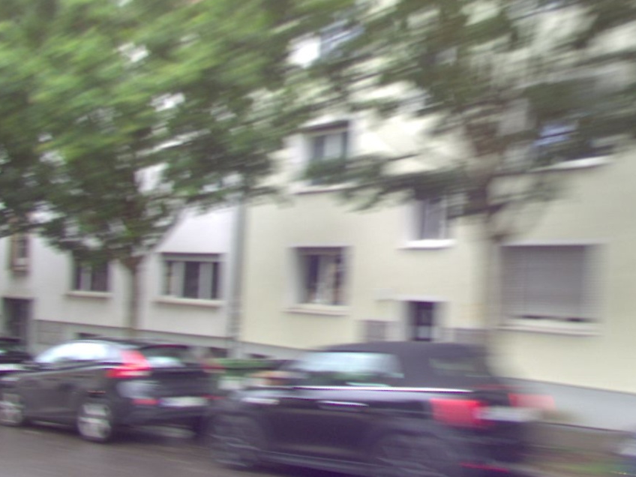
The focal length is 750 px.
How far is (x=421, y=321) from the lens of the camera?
1511cm

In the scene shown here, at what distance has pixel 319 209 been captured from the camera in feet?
57.9

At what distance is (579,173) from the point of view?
12.5 meters

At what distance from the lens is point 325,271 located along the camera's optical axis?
839 inches

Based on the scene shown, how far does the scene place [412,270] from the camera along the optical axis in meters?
15.2

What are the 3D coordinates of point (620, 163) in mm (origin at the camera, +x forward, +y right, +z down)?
(11950, 4976, -1225)

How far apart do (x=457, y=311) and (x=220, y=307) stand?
26.7 feet

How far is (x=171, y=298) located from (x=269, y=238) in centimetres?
427

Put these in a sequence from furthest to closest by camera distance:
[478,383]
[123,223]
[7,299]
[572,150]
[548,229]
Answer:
[7,299]
[123,223]
[548,229]
[572,150]
[478,383]

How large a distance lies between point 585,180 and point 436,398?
24.4 ft

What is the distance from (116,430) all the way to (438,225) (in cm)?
766

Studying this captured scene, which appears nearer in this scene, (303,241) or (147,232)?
(147,232)

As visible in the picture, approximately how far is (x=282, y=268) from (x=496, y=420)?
12221mm

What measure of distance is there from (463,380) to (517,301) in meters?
7.26

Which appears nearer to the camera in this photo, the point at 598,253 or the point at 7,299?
the point at 598,253

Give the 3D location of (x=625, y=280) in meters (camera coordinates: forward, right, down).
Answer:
(11.61, 4.99, 0.63)

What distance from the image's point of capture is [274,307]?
18558 millimetres

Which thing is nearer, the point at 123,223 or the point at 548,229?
the point at 548,229

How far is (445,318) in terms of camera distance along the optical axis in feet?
47.2

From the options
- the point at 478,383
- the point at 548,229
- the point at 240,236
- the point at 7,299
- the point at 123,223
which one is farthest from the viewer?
the point at 7,299

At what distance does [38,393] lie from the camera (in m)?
11.5

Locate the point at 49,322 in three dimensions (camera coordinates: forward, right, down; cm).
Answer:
(2469, -833, 264)

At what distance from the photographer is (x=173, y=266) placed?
76.6 feet
